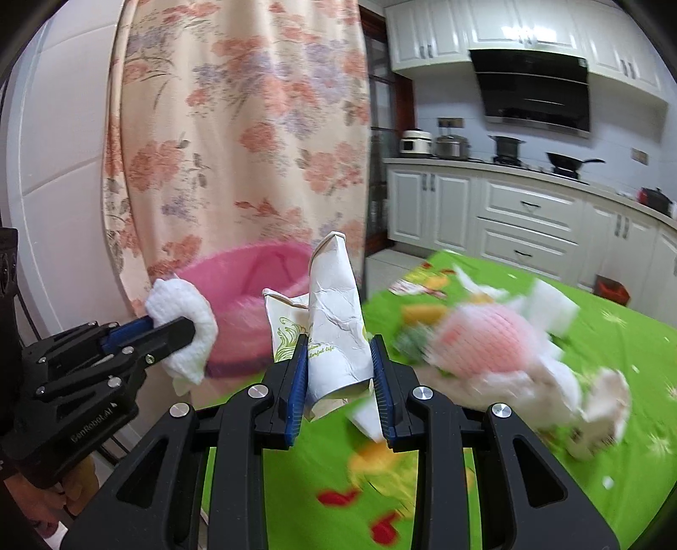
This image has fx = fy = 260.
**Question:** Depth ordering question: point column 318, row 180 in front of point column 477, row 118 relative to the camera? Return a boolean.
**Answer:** true

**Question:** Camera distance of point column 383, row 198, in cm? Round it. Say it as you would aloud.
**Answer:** two hundred twenty-eight centimetres

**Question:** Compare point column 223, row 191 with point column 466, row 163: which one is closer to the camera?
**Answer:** point column 223, row 191

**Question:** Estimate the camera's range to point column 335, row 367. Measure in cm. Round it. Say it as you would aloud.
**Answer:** ten centimetres

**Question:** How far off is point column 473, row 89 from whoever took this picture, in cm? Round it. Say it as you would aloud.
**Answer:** one hundred fifty-four centimetres

